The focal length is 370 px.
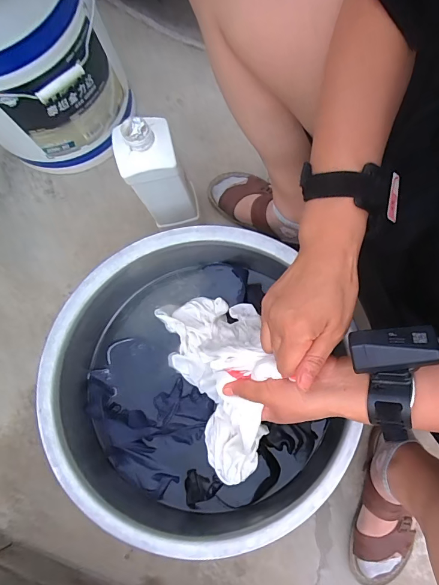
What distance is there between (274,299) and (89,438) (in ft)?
1.37

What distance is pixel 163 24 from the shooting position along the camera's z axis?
0.90 meters

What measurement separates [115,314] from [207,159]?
356 millimetres

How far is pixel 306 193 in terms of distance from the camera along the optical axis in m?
0.32

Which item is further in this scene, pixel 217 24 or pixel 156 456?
pixel 156 456

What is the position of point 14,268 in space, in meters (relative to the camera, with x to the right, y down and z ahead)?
(-0.370, -0.035, 0.766)

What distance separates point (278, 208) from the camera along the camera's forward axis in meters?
0.59

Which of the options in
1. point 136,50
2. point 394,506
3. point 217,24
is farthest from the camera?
point 136,50

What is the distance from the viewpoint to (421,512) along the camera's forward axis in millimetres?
363

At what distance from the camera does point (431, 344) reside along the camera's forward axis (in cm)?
26.0

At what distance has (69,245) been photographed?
761mm

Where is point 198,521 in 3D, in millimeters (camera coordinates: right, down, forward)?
(-27, 329, 504)

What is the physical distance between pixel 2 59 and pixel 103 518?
2.021 ft

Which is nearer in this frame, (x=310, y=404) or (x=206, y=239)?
(x=310, y=404)

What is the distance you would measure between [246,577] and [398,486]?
306 mm

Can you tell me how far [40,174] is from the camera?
0.82m

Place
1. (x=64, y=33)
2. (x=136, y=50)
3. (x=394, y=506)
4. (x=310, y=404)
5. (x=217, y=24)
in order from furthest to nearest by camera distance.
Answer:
(x=136, y=50), (x=64, y=33), (x=394, y=506), (x=217, y=24), (x=310, y=404)

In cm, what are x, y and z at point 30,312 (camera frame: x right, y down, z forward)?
(-33.5, 4.5, 73.9)

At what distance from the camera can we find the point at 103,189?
801mm

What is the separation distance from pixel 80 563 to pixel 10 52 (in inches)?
29.66

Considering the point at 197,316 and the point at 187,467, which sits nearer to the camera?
the point at 187,467

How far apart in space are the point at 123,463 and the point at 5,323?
363 mm

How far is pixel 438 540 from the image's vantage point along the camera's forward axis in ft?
1.04
